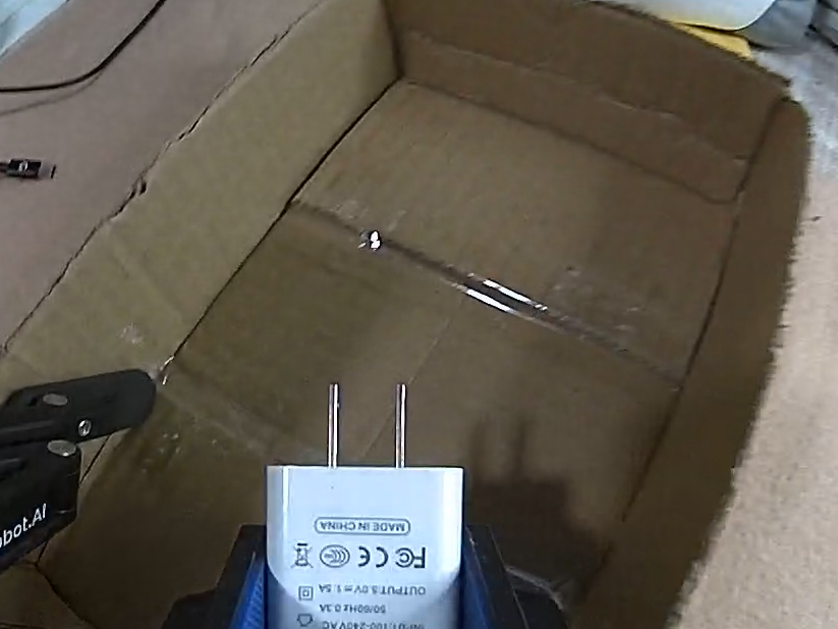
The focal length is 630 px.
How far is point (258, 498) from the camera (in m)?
0.190
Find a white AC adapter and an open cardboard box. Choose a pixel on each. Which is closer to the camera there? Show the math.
White AC adapter: at (364, 581), depth ≈ 10.8 cm
Open cardboard box: at (745, 326), depth ≈ 14.8 cm
Compare the depths: 10.8 < 14.8
Answer: white AC adapter
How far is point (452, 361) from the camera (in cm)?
20.0
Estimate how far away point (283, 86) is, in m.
0.200
